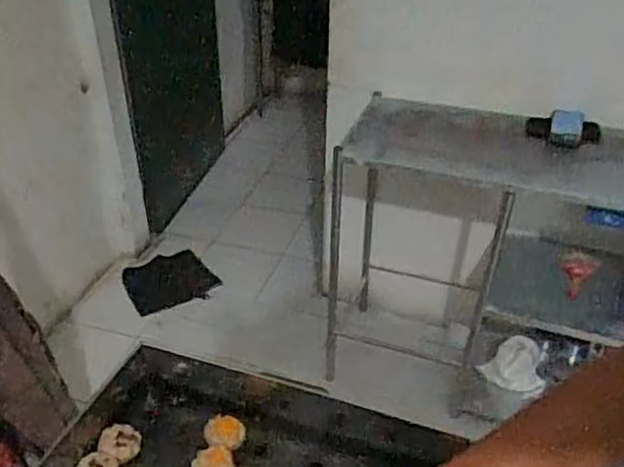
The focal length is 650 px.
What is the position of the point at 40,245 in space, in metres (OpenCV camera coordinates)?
(-0.906, 0.041, 2.119)

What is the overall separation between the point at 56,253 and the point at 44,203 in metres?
0.20

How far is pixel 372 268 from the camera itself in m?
2.19

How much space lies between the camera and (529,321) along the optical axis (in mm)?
1747

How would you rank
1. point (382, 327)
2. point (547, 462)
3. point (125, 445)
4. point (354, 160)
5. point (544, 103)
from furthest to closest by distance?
1. point (382, 327)
2. point (544, 103)
3. point (354, 160)
4. point (125, 445)
5. point (547, 462)

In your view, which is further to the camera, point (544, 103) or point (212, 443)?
point (544, 103)

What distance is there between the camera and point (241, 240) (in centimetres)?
268.8

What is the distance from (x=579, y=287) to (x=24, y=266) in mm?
1710

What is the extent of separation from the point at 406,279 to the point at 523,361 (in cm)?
45.3

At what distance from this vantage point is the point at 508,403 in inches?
77.25

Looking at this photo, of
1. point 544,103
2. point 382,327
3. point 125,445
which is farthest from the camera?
point 382,327

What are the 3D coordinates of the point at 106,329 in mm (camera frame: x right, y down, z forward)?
(-704, 329, 2171)

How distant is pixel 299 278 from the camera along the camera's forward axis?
2308mm

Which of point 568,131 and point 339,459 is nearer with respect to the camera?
point 339,459

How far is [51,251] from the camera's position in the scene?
2.15 metres

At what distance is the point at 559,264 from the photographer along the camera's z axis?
1815 millimetres

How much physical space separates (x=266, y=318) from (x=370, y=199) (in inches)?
25.65

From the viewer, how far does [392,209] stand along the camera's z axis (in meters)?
2.03

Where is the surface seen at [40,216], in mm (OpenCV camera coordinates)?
(-879, -54, 2061)

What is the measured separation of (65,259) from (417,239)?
119.7cm

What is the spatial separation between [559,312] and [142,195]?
1426 millimetres

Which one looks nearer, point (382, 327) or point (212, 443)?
point (212, 443)

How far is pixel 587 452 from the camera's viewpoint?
1.582ft
